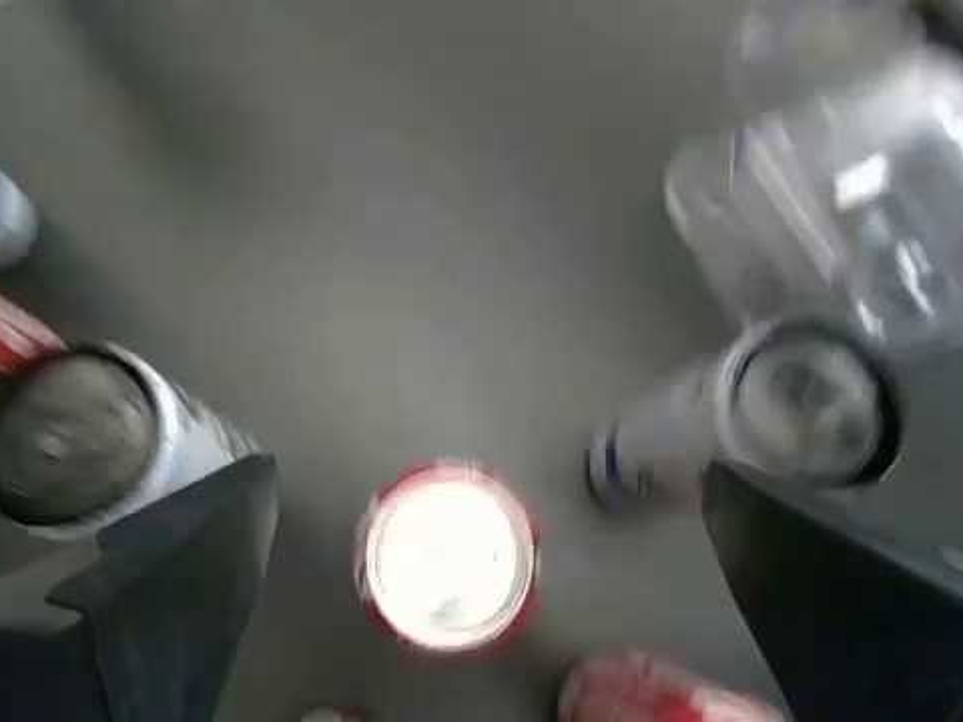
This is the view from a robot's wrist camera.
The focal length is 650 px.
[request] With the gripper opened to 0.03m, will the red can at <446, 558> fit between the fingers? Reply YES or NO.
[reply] NO.
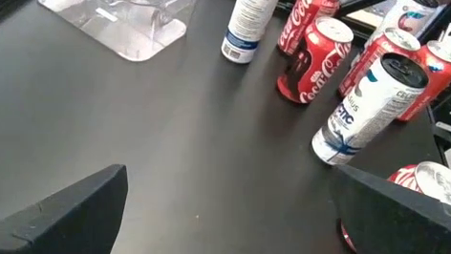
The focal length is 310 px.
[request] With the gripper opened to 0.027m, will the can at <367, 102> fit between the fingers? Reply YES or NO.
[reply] NO.
